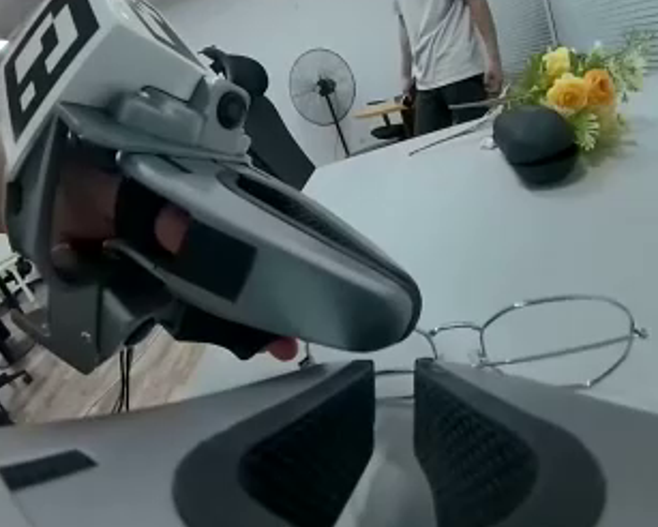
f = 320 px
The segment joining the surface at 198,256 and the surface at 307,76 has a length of 353.6cm.
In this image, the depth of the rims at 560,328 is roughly 13.4cm.
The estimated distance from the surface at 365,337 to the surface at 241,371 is 13.2cm.
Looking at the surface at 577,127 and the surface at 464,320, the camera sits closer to the surface at 464,320.
